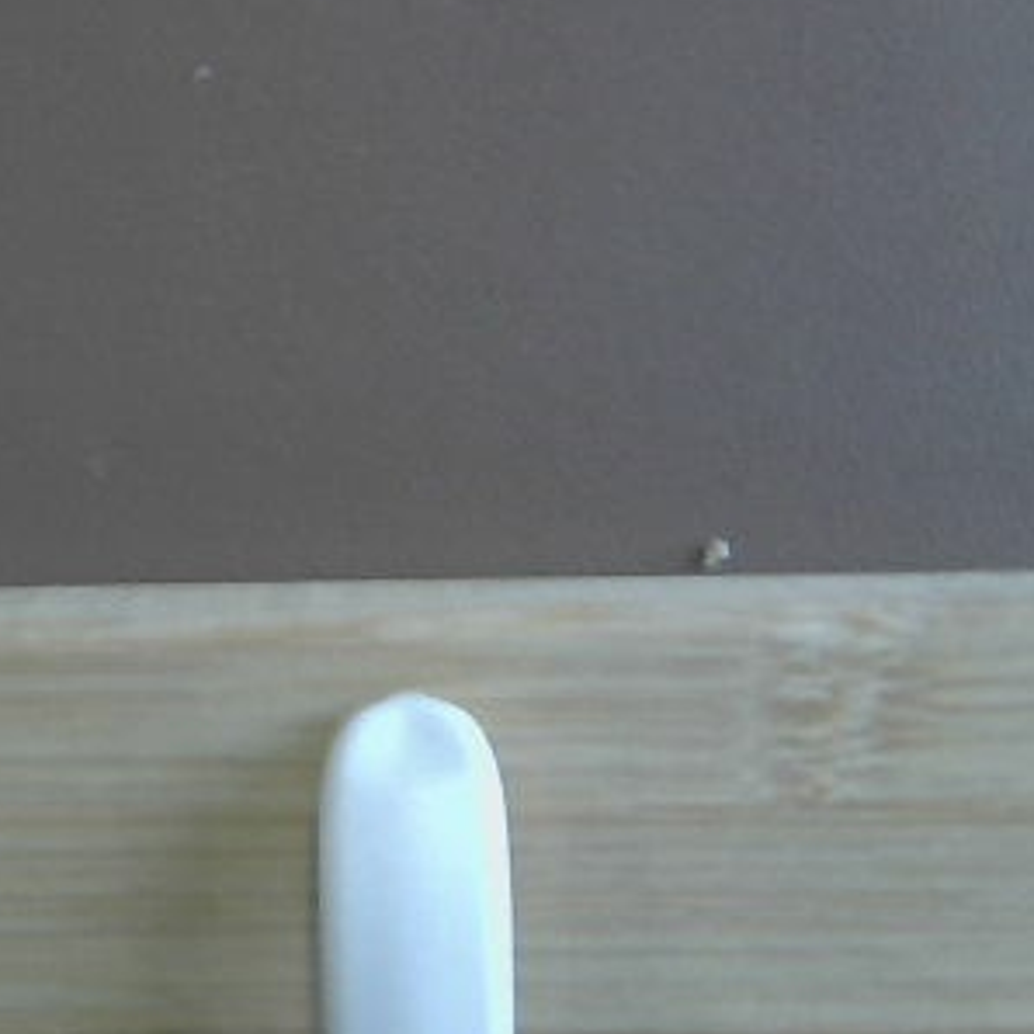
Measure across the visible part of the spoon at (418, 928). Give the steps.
True span ≈ 1.7 cm
Edge pixels: (320, 928), (511, 928)
Span in pixels = 511 - 320 = 191 px
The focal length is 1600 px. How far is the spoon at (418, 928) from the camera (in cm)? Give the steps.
Distance = focal length * true span / span in pixels = 1600 * 1.7 / 191 = 14.2 cm
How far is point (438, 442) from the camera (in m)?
0.173
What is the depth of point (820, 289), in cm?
17.1
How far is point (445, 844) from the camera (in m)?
0.145
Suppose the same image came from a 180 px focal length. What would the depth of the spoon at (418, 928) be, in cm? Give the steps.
Distance = focal length * true span / span in pixels = 180 * 1.7 / 191 = 1.6 cm
